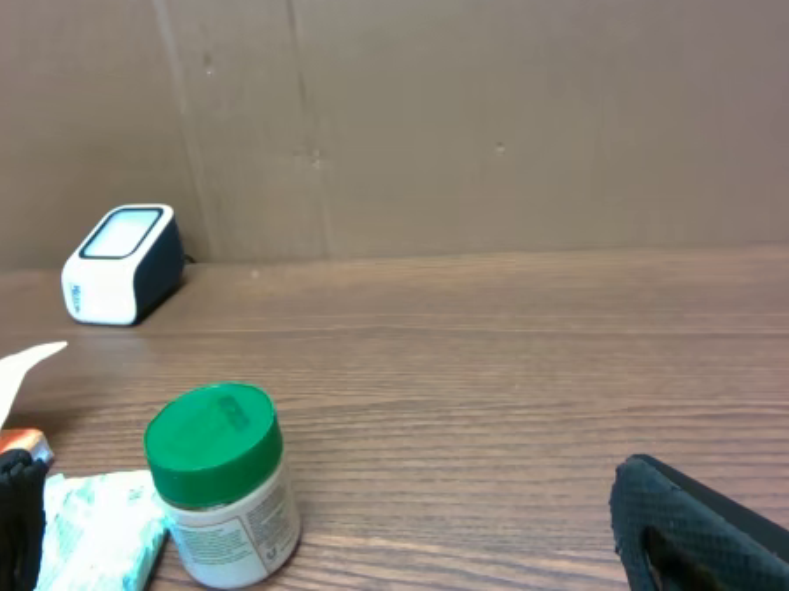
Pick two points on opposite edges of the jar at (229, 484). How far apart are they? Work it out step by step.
Real span ≈ 6.1 cm
Endpoints: (161, 502), (287, 470)
Apparent span = √((287 - 161)² + (502 - 470)²) = 130 px
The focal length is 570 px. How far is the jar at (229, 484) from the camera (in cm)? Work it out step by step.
Distance = focal length · real span / apparent span = 570 · 6.1 / 130 = 26.7 cm
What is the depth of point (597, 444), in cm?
35.0
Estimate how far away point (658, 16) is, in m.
0.500
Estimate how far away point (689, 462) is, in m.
0.327
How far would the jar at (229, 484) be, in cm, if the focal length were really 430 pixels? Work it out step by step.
Distance = focal length · real span / apparent span = 430 · 6.1 / 130 = 20.2 cm
